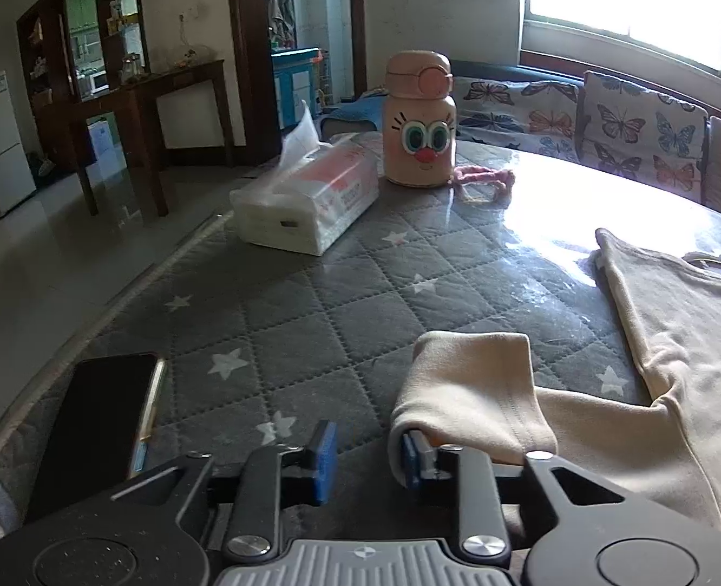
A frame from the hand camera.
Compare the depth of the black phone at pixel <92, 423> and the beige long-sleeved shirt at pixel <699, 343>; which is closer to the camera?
The black phone.
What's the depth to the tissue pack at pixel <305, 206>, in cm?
Around 30.4 cm.
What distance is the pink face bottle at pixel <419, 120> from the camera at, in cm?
Around 38.9 cm.
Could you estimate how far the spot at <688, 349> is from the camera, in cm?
Around 22.1 cm.
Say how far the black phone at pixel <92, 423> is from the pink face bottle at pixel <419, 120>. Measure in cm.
Around 38.9 cm.
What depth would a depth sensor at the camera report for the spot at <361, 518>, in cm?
Around 16.0 cm.
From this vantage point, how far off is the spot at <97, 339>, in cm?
Around 26.4 cm.
